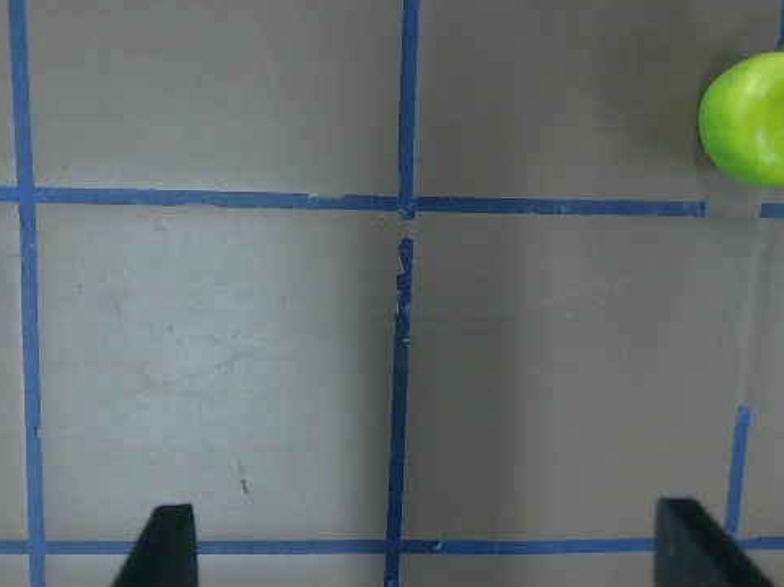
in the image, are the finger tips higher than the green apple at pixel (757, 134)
No.
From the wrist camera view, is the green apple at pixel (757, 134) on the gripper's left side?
No.
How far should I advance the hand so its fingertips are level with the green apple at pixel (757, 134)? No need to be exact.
285 millimeters.
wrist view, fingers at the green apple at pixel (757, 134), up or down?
Up.
